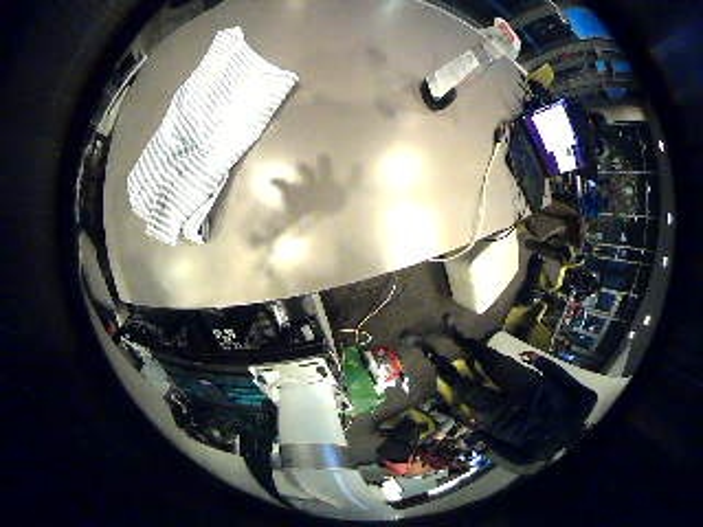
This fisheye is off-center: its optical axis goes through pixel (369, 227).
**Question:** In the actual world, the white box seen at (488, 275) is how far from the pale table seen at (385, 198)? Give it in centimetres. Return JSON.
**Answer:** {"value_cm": 107.3}

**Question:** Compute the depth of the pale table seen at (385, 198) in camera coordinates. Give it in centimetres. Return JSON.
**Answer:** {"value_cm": 28.3}

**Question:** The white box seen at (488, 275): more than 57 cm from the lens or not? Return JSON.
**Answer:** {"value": true}

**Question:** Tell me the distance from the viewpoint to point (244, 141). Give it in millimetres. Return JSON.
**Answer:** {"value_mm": 195}

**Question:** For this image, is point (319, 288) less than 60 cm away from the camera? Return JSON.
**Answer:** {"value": true}

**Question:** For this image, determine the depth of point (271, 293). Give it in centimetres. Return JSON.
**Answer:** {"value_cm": 22.4}

